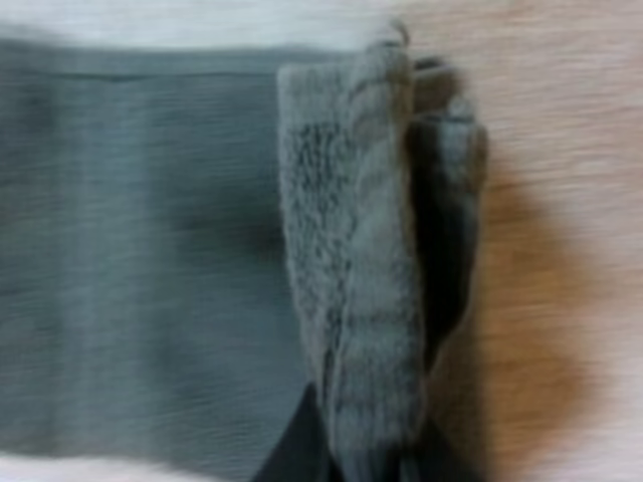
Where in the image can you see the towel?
(353,301)

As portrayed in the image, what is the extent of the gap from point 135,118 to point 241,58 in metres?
0.033

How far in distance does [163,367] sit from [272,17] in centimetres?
10.9

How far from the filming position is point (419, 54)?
7.21 inches

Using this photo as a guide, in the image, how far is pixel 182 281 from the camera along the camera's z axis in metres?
0.172

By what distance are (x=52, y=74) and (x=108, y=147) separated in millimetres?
25

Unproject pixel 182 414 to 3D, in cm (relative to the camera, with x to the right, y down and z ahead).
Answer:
(-4.3, 4.8, 17.9)

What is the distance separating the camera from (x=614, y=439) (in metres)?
0.210

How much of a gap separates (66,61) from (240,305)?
0.266ft

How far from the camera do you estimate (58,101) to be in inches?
6.65

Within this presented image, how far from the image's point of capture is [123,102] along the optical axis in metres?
0.165

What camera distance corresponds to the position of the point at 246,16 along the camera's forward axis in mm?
187

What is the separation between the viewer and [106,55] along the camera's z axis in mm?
165

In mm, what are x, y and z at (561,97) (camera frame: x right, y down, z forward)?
(70, -46, 185)

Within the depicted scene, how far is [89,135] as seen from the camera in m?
0.169
